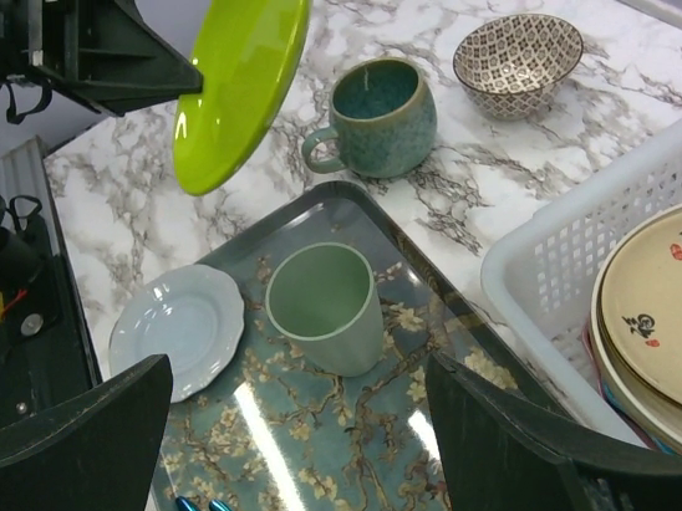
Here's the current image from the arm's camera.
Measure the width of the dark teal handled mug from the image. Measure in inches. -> 4.1 inches
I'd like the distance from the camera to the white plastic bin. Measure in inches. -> 13.5 inches
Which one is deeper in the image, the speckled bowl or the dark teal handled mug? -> the speckled bowl
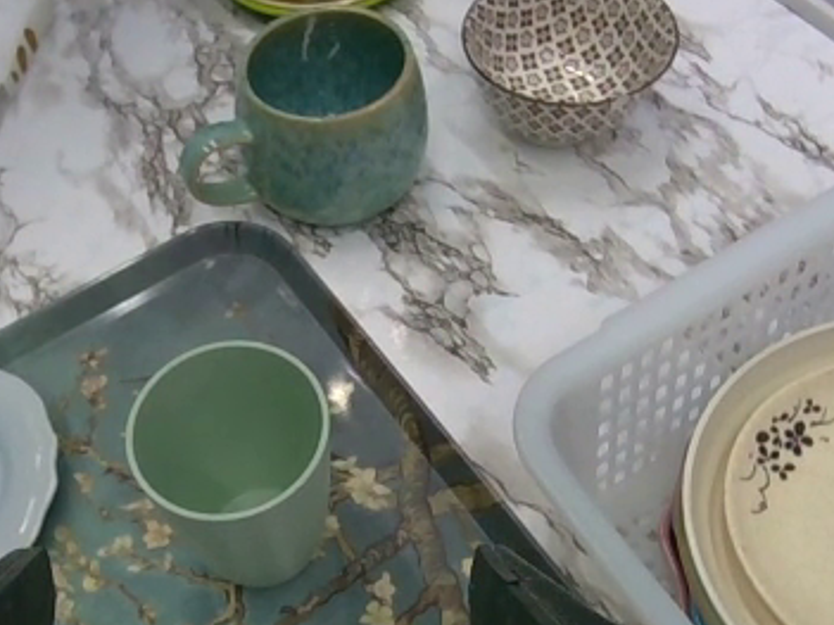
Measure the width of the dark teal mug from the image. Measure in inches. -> 4.0 inches
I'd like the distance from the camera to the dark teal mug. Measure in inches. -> 18.4 inches
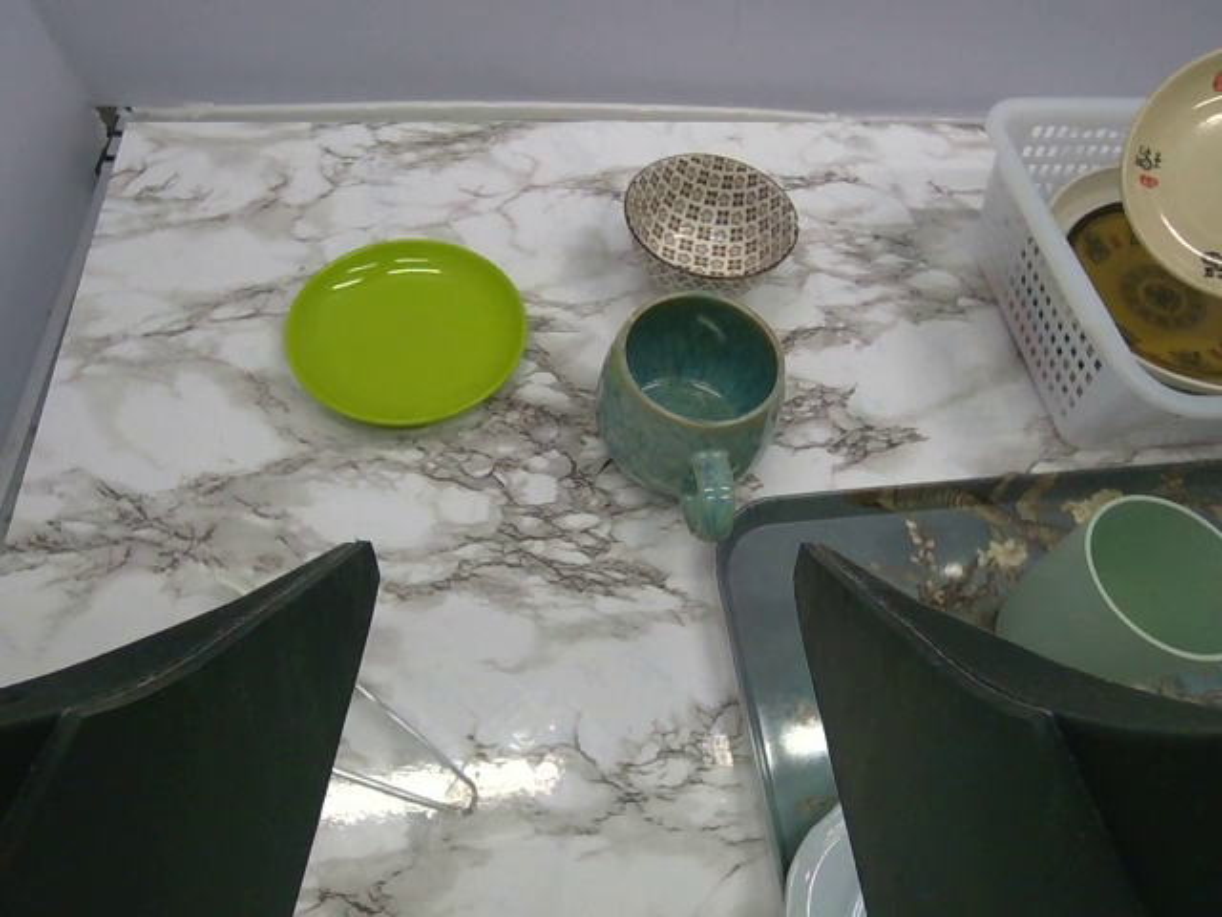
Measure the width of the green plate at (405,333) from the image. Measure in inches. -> 5.9 inches
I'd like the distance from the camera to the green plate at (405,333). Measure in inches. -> 19.3 inches
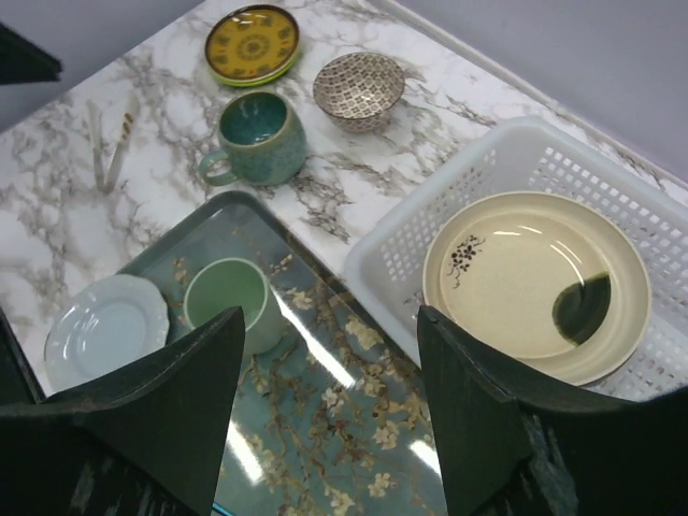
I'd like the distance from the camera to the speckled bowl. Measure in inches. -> 22.9 inches
